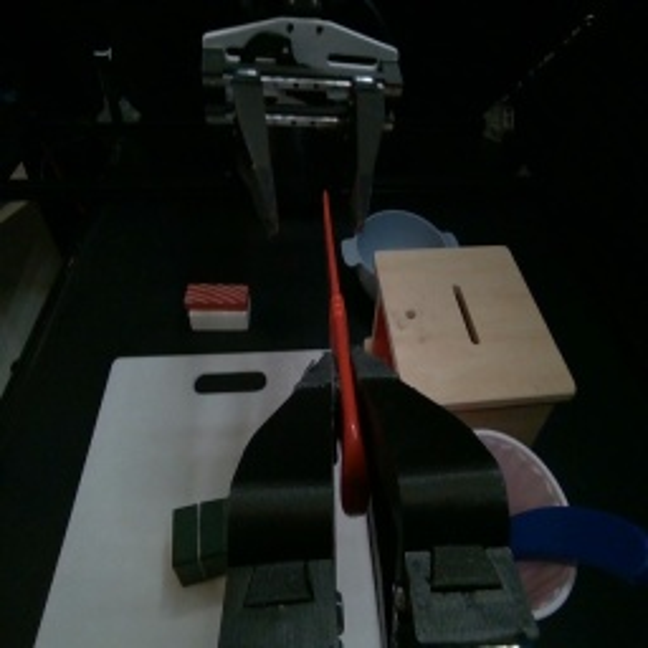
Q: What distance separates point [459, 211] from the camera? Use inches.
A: 26.1 inches.
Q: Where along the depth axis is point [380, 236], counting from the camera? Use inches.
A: 22.0 inches.
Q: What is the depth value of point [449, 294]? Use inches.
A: 14.8 inches.
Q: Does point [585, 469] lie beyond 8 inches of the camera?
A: Yes.
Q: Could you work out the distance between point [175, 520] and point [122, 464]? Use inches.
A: 3.9 inches.
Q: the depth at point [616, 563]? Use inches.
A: 8.7 inches.
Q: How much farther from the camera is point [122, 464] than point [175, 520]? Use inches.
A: 2.4 inches.
